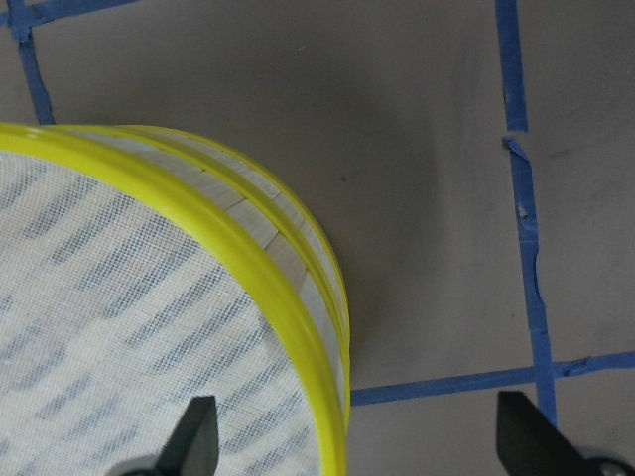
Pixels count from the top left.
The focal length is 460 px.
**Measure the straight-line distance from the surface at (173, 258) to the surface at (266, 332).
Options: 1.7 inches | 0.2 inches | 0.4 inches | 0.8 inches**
1.7 inches

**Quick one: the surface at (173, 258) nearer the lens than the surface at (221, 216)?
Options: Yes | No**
No

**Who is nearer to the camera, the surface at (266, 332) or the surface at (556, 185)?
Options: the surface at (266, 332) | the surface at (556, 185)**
the surface at (266, 332)

